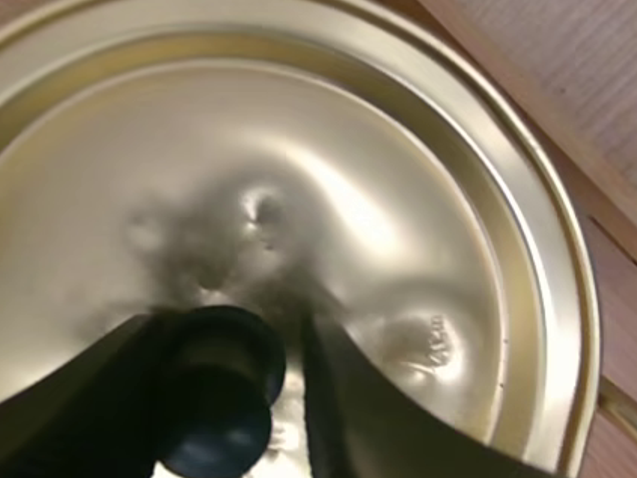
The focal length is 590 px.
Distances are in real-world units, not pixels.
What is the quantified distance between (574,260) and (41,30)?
5.06 inches

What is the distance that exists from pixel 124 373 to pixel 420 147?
0.08 meters

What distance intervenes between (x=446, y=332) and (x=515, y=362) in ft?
0.06

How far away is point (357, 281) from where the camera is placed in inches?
5.55

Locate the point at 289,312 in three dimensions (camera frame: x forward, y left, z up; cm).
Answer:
(14.1, 0.7, -1.7)

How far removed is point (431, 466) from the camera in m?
0.07

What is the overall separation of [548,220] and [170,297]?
9.0 centimetres

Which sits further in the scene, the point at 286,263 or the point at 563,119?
the point at 563,119

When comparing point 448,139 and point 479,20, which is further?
point 479,20

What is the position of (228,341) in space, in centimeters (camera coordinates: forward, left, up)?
(12.7, 1.9, -2.2)

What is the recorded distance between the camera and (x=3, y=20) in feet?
0.59

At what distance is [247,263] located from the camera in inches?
5.47

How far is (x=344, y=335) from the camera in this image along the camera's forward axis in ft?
0.41

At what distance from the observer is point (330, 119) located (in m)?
0.13

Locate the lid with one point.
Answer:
[377, 177]

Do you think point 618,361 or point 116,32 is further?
point 618,361

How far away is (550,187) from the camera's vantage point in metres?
0.14

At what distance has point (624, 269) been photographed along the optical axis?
0.22 metres
